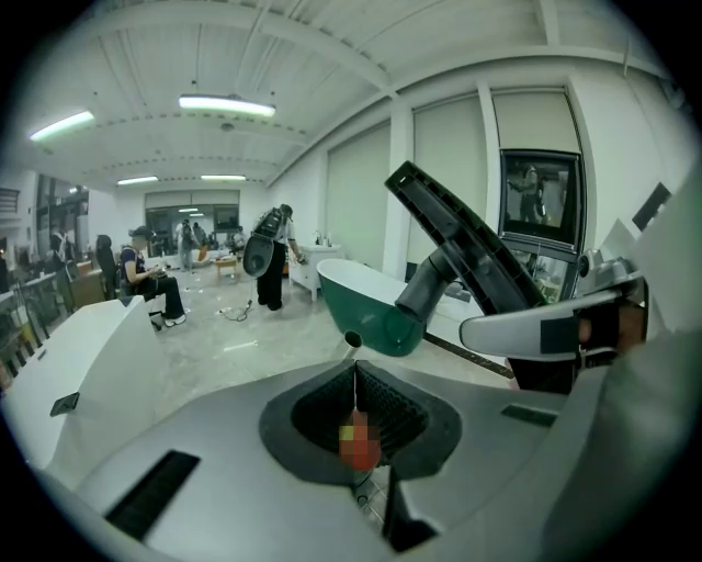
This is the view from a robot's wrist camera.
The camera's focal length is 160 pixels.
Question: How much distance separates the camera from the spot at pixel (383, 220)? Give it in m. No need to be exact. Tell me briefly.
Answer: It's 2.0 metres away.

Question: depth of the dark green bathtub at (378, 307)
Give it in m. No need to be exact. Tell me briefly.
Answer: That's 1.2 metres.

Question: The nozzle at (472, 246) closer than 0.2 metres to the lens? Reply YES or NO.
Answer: YES

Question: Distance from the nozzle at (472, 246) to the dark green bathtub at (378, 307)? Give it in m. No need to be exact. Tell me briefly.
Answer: About 1.1 metres apart.

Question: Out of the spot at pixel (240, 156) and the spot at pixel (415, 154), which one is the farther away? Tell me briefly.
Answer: The spot at pixel (240, 156) is farther.

